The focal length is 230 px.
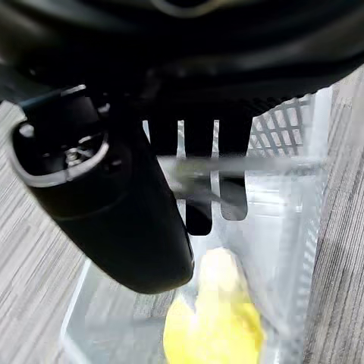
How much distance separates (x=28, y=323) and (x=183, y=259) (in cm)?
97.2

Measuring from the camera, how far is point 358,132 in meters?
0.66

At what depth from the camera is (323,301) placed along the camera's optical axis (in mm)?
509

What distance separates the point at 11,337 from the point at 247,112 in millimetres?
1073

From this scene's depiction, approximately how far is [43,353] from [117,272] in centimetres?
88.5

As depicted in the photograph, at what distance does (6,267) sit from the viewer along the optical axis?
3.121 ft

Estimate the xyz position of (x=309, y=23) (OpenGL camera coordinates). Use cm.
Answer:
(2.5, 3.0, -4.5)

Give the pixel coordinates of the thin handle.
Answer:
[242, 164]

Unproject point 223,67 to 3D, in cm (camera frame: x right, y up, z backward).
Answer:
(0.9, 2.5, -5.1)

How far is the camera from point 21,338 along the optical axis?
747 millimetres

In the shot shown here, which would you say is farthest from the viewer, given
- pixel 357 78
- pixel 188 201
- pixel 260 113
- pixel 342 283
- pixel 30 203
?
pixel 30 203

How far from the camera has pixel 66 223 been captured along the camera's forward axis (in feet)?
0.20

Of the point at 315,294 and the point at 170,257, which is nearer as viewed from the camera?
the point at 170,257

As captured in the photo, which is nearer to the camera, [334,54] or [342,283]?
[334,54]

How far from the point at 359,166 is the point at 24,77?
762 mm

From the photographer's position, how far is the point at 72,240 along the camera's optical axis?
6.7 centimetres

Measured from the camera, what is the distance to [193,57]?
0.05 m

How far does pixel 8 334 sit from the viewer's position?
30.41 inches
